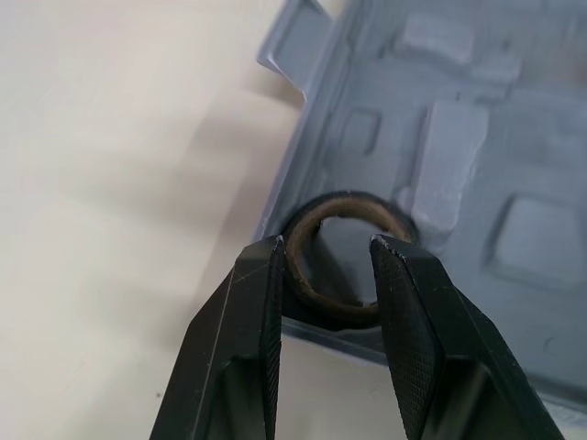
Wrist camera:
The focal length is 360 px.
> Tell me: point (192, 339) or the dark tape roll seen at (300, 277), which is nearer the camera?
Point (192, 339)
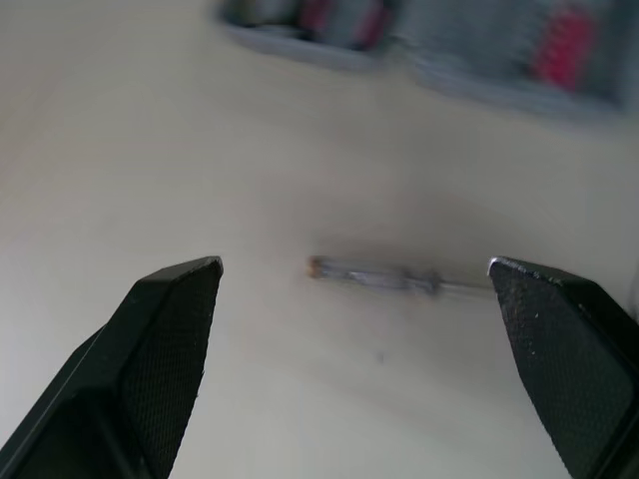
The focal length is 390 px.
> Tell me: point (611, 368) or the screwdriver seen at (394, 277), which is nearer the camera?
Point (611, 368)
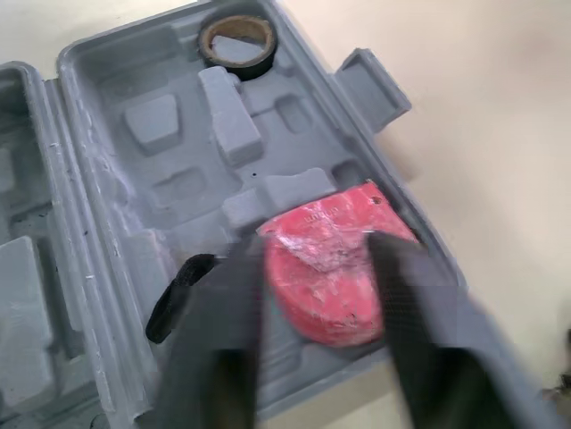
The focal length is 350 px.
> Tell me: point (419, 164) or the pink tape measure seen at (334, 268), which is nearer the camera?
The pink tape measure seen at (334, 268)
